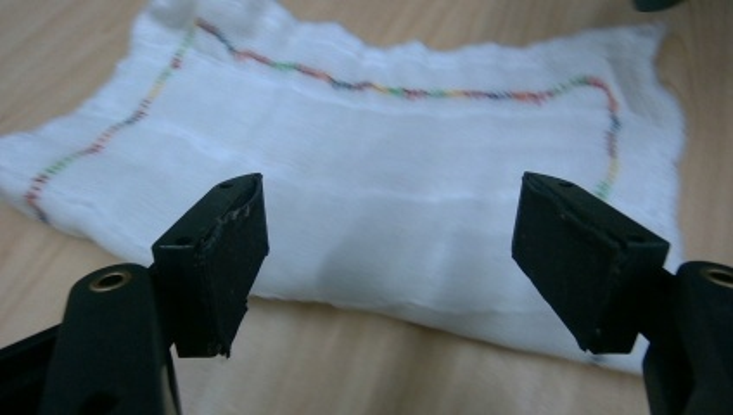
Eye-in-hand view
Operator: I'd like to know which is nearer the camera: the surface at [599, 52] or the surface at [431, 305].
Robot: The surface at [431, 305]
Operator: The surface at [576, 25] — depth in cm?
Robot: 20.9 centimeters
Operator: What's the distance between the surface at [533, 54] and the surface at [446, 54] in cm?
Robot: 4.6 centimeters
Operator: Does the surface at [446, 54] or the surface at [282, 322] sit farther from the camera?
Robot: The surface at [446, 54]
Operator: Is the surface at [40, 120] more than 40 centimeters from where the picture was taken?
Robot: Nope
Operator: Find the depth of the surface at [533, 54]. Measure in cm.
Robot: 19.9 centimeters
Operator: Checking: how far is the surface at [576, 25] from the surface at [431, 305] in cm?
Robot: 18.1 centimeters
